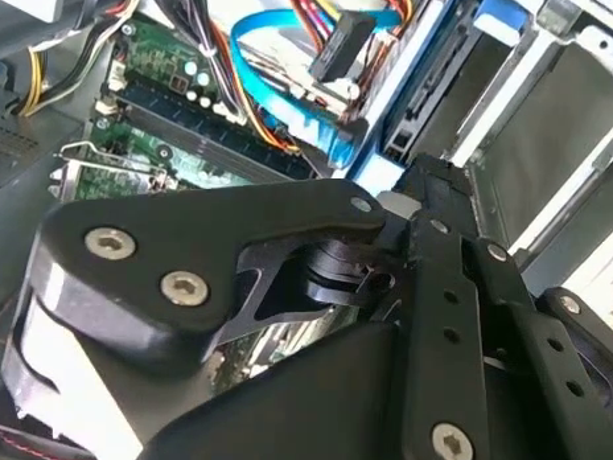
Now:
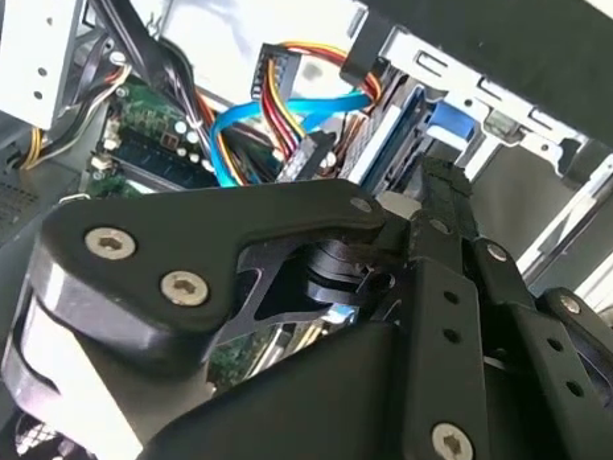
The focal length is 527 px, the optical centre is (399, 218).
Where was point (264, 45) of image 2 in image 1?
out of view
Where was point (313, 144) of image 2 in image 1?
[353, 21]
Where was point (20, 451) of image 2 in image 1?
[19, 415]
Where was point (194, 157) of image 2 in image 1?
[205, 102]
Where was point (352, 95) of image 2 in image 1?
[382, 10]
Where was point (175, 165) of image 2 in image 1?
[184, 110]
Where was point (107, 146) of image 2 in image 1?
[113, 87]
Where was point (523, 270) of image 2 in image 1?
[574, 190]
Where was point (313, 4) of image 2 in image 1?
out of view
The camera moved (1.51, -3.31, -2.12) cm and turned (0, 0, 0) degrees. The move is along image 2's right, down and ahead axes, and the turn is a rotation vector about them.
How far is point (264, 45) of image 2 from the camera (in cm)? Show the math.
Same point in image 1: out of view, so can't triangulate
Depth by eye ~ 19.9 cm
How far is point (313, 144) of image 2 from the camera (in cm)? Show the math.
Same point in image 1: (353, 21)
Lens distortion: small
With the camera's turn undone = (353, 21) rotated by (0, 0, 0) degrees = (353, 21)
Disparity in y = 21 - 144 = -123 px
Pixels from centre = 21 - 218 = -197 px
Depth = (focal length * move down - pixels from centre * move ahead) / disparity = (527 * (-3.31) - (-197) * (-2.12)) / (-123) = (-1744.37 - 417.64) / (-123) = -2162.01 / (-123) = 17.6 cm
